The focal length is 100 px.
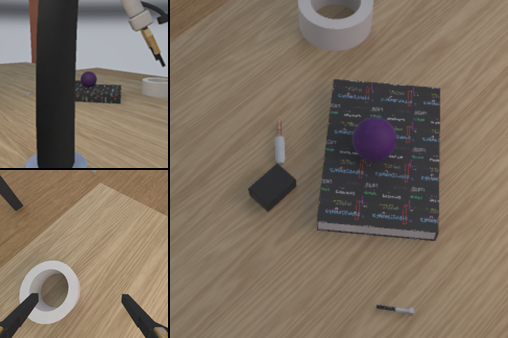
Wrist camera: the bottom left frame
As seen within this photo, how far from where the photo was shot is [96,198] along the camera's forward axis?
332mm

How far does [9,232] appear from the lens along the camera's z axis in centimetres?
117.4

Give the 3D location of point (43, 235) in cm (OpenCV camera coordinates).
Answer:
(-12.1, -5.6, 28.8)

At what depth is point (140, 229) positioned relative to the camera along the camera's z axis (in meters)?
0.28

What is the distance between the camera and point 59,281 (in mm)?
237

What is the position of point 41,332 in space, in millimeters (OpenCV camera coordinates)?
(-88, 163, 201)

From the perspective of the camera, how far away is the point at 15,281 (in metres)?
0.24

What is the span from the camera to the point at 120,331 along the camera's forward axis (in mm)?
195

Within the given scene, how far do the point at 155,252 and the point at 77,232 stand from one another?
0.22m

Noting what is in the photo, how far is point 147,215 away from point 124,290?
23.4cm

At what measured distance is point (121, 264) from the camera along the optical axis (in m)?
0.24

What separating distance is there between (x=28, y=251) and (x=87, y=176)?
171.4 centimetres

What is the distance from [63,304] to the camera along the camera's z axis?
17.5 cm

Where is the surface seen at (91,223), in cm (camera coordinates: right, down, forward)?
(2.4, -9.2, 29.4)

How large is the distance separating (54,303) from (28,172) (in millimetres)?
2184

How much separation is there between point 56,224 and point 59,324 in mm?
259

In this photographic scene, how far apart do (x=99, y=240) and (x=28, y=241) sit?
1090 mm

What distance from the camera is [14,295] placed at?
0.754 ft
